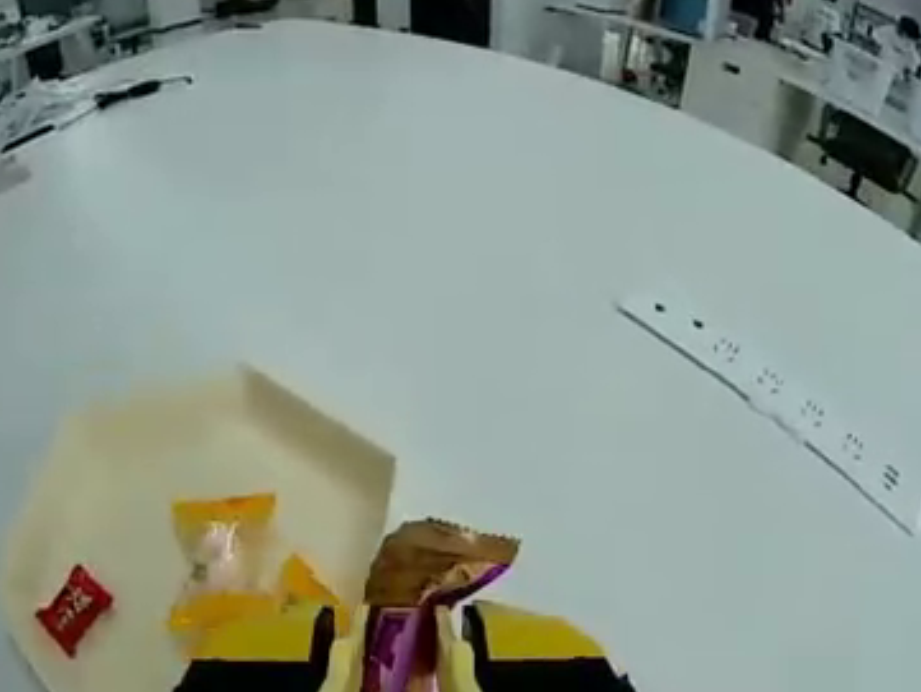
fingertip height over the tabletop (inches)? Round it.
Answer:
approximately 5 inches
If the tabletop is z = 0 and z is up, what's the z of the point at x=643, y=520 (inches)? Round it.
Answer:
approximately 0 inches
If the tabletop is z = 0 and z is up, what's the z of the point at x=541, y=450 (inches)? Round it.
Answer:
approximately 0 inches
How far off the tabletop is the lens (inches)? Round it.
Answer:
approximately 10 inches
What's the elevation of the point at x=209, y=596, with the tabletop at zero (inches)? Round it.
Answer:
approximately 1 inch
